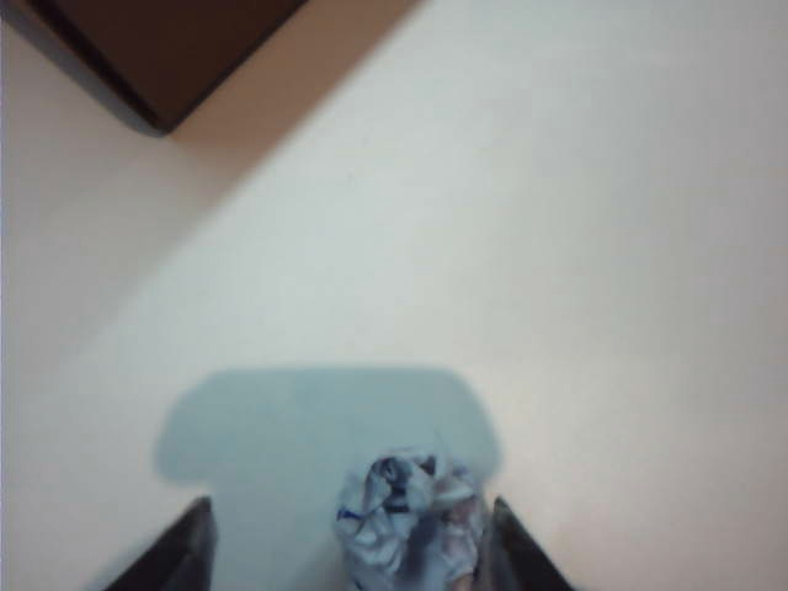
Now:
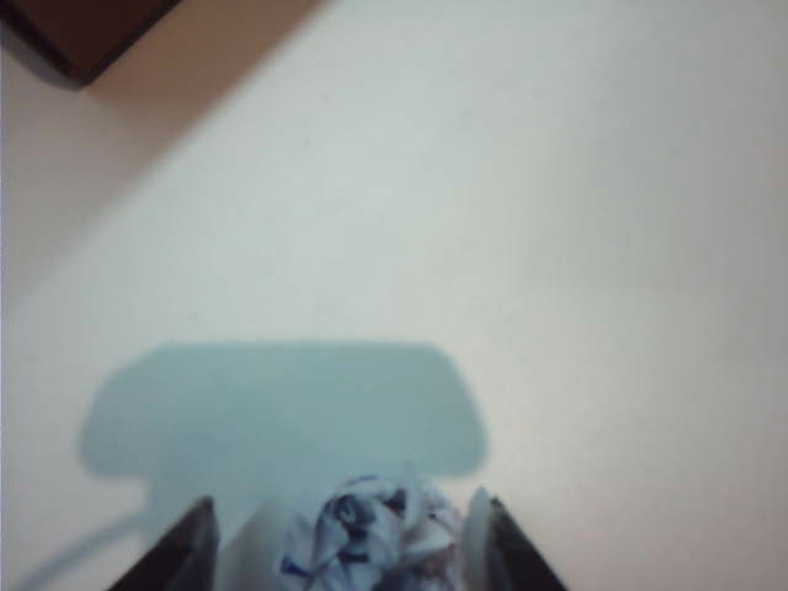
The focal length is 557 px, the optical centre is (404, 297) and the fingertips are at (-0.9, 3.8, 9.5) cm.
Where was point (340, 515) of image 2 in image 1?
[384, 474]
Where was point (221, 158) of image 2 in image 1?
[279, 192]
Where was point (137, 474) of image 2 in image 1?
[203, 480]
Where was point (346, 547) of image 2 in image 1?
[389, 498]
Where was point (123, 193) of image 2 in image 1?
[199, 224]
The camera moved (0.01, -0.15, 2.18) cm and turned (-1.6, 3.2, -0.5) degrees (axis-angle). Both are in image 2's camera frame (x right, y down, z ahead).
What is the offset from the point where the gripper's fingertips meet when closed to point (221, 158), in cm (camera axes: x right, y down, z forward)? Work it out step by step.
Same point in image 1: (279, 192)
Lens distortion: small
Without the rotation = (279, 192) rotated by (1.6, -3.2, 0.5) degrees = (246, 173)
Parallax in x = 246 − 221 = 25 px
Pixels from centre = 246 − 404 = -158 px
Depth = (focal length × move right − pixels from centre × move ahead) / parallax = (557 × 0.01 − (-158) × 2.18) / 25 = (5.57 − (-344.44)) / 25 = 350.01 / 25 = 14.0 cm
Right of the camera = (x − centre x) × depth / focal length = (221 − 404) × 14.0 / 557 = -4.6 cm
Down from the camera = (y − centre y) × depth / focal length = (158 − 297) × 14.0 / 557 = -3.5 cm
Offset = (right, down, depth) − fingertips = (-4.6, -3.5, 14.0) − (-0.9, 3.8, 9.5) = (-3.7, -7.3, 4.5) cm
Would closing now pinch that exact spot? no
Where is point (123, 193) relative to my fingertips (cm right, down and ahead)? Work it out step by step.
Same point in image 1: (199, 224)
Lens distortion: small
Without the rotation = (199, 224) rotated by (1.6, -3.2, 0.5) degrees = (163, 204)
Parallax in x = 163 − 123 = 40 px
Pixels from centre = 163 − 404 = -241 px
Depth = (focal length × move right − pixels from centre × move ahead) / parallax = (557 × 0.01 − (-241) × 2.18) / 40 = (5.57 − (-525.38)) / 40 = 530.95 / 40 = 13.3 cm
Right of the camera = (x − centre x) × depth / focal length = (123 − 404) × 13.3 / 557 = -6.7 cm
Down from the camera = (y − centre y) × depth / focal length = (193 − 297) × 13.3 / 557 = -2.5 cm
Offset = (right, down, depth) − fingertips = (-6.7, -2.5, 13.3) − (-0.9, 3.8, 9.5) = (-5.8, -6.3, 3.8) cm
Would closing now pinch that exact spot? no
